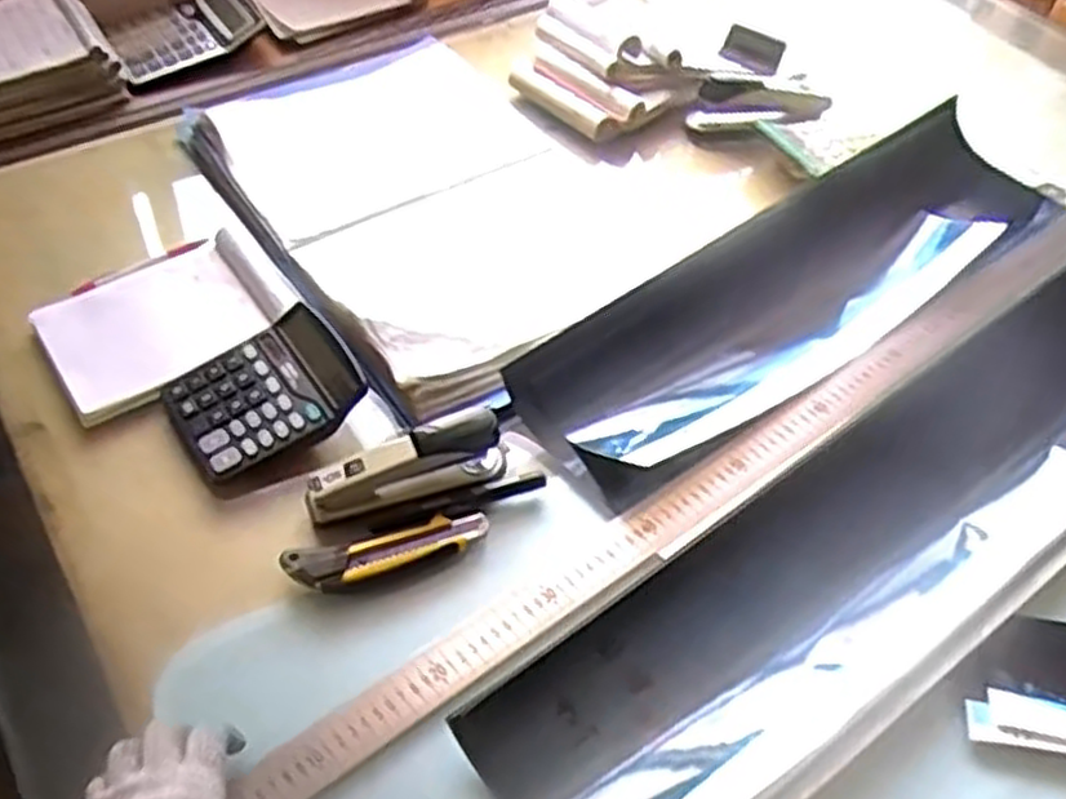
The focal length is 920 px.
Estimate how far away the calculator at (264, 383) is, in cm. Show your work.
Opposite edges: (185, 451), (346, 348)
Physical size parallel to the image plane ~ 15.3 cm
Size in pixels = sqrt((346 - 185)**2 + (451 - 348)**2) = 191 px
Distance = focal length * physical size / size in pixels = 920 * 15.3 / 191 = 73.7 cm
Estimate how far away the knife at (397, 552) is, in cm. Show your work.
Opposite edges: (284, 573), (490, 525)
Physical size parallel to the image plane ~ 15.2 cm
Size in pixels = sqrt((490 - 284)**2 + (573 - 525)**2) = 212 px
Distance = focal length * physical size / size in pixels = 920 * 15.2 / 212 = 66.0 cm
